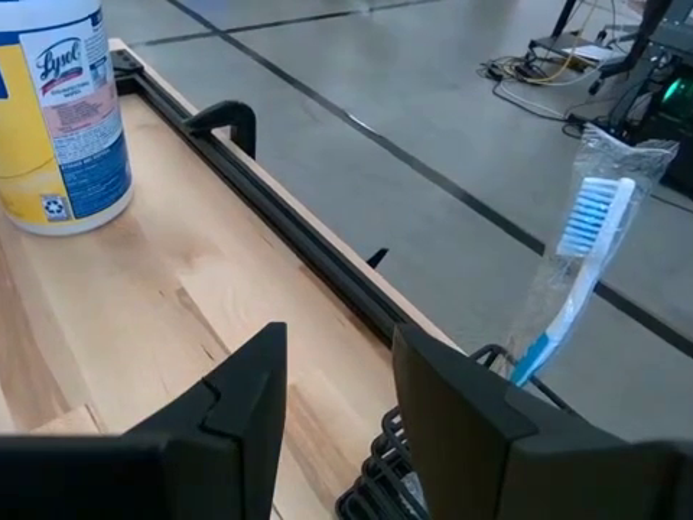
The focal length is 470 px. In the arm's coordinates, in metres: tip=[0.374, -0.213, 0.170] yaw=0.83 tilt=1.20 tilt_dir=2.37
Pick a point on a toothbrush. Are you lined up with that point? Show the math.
Toothbrush: at (605, 194)
Where the gripper would land if lowered straight down: below the image
Gap right in the image: about 0.096 m
Gap up in the image: about 0.066 m
Image right, in the arm's axes = (cos(yaw), sin(yaw)) = (cos(0.83), sin(0.83)) = (0.675, 0.738)
Image up, in the arm's axes = (-sin(yaw), cos(yaw)) = (-0.738, 0.675)
Move = gap right * image right + gap up * image up = 0.096 * (0.675, 0.738) + 0.066 * (-0.738, 0.675) = (0.016, 0.115) m
Goal = tip + move = (0.374, -0.213) + (0.016, 0.115) = (0.390, -0.098) m
Length of the move = sqrt(0.016^2 + 0.115^2) = 0.116 m
Lined up (within 0.02 m)? 0.116 >= 0.02, so no
